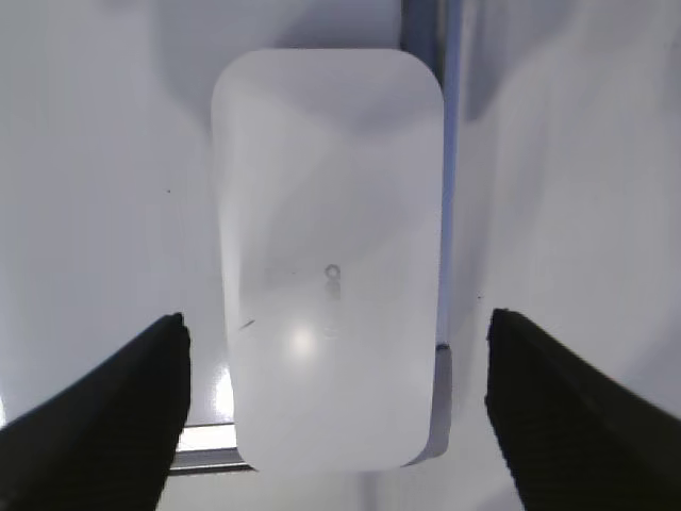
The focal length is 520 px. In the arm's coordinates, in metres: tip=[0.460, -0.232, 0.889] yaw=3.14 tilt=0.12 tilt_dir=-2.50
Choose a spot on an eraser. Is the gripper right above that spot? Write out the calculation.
Eraser: at (328, 257)
Going straight down, the gripper lands at: (326, 295)
Offset right in the picture ≈ 0.001 m
Offset up in the picture ≈ 0.011 m
Picture right, in the arm's axes = (cos(yaw), sin(yaw)) = (cos(3.14), sin(3.14)) = (-1.000, 0.002)
Picture up, in the arm's axes = (-sin(yaw), cos(yaw)) = (-0.002, -1.000)
Move = offset right × picture right + offset up × picture up = 0.001 × (-1.000, 0.002) + 0.011 × (-0.002, -1.000) = (-0.001, -0.011) m
Goal = tip + move = (0.460, -0.232) + (-0.001, -0.011) = (0.459, -0.243) m
Length of the move = √((-0.001)² + (-0.011)²) = 0.011 m
Lined up (within 0.02 m)? 0.011 < 0.02, so yes
